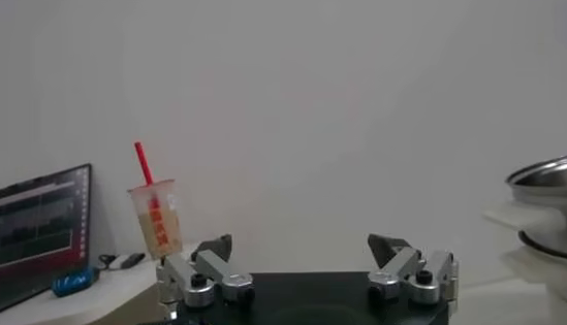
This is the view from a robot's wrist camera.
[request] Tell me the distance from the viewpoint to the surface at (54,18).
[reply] 0.858 meters
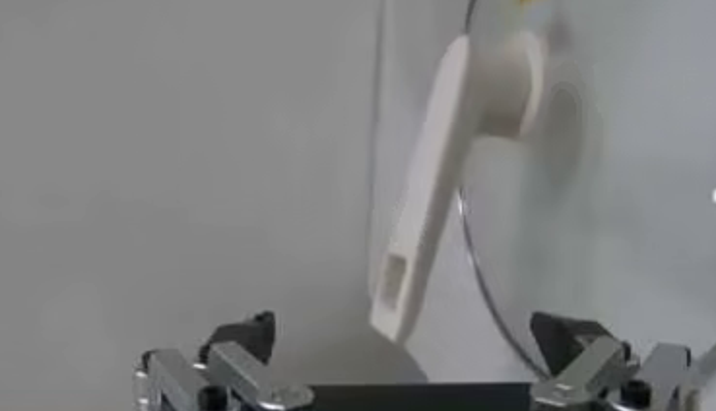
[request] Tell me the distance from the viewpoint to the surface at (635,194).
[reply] 0.282 meters
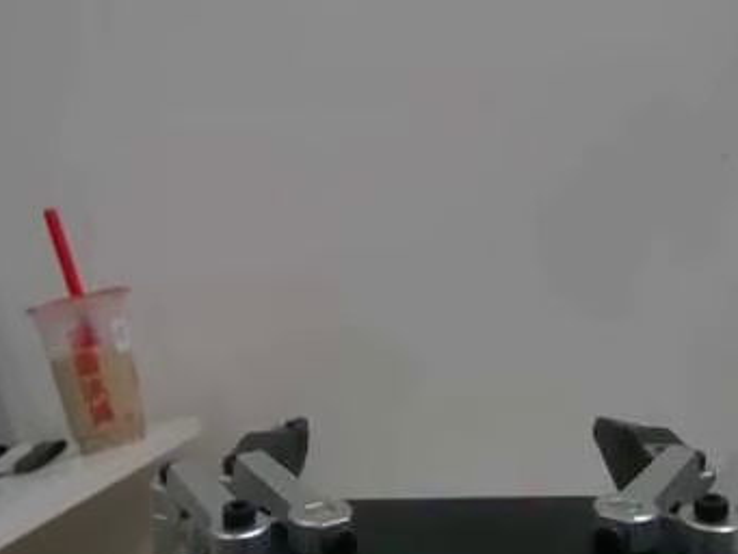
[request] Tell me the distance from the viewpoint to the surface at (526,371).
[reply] 0.715 meters
